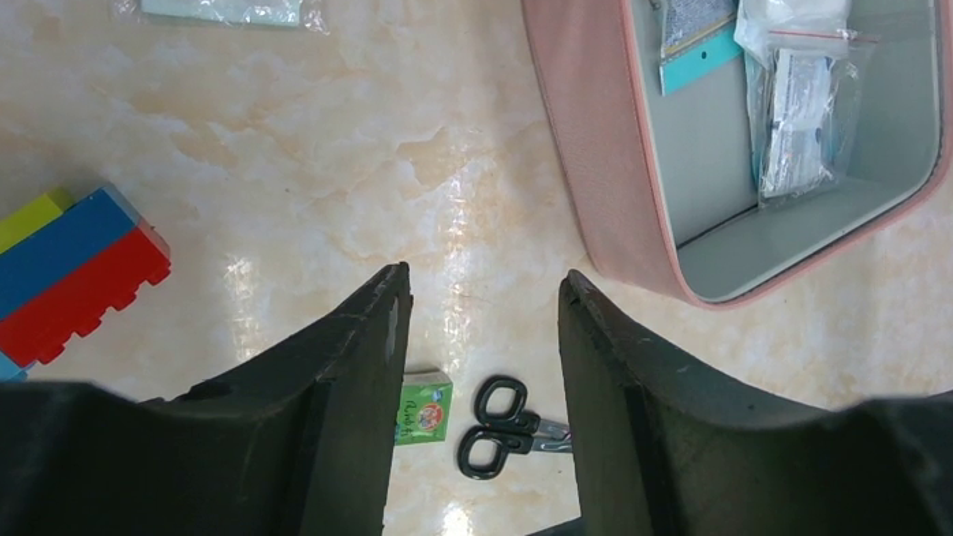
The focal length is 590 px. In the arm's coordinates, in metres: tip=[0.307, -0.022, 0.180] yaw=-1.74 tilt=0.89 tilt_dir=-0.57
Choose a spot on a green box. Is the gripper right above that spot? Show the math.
Green box: pixel (428, 389)
Spot straight below the gripper: (336, 225)
Error right in the image: about 0.045 m
Error up in the image: about -0.089 m
Image right, in the arm's axes = (cos(yaw), sin(yaw)) = (cos(-1.74), sin(-1.74)) = (-0.168, -0.986)
Image up, in the arm's axes = (-sin(yaw), cos(yaw)) = (0.986, -0.168)
Move = error right * image right + error up * image up = 0.045 * (-0.168, -0.986) + (-0.089) * (0.986, -0.168) = (-0.095, -0.029) m
Goal = tip + move = (0.307, -0.022) + (-0.095, -0.029) = (0.212, -0.051) m
Length of the move = sqrt((-0.095)^2 + (-0.029)^2) = 0.099 m
Lined up (within 0.02 m)? 0.099 >= 0.02, so no
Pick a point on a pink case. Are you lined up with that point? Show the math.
Pink case: pixel (576, 4)
Spot straight below the gripper: (336, 225)
Error right in the image: about 0.106 m
Error up in the image: about 0.108 m
Image right, in the arm's axes = (cos(yaw), sin(yaw)) = (cos(-1.74), sin(-1.74)) = (-0.168, -0.986)
Image up, in the arm's axes = (-sin(yaw), cos(yaw)) = (0.986, -0.168)
Move = error right * image right + error up * image up = 0.106 * (-0.168, -0.986) + 0.108 * (0.986, -0.168) = (0.089, -0.123) m
Goal = tip + move = (0.307, -0.022) + (0.089, -0.123) = (0.396, -0.145) m
Length of the move = sqrt(0.089^2 + (-0.123)^2) = 0.152 m
Lined up (within 0.02 m)? 0.152 >= 0.02, so no
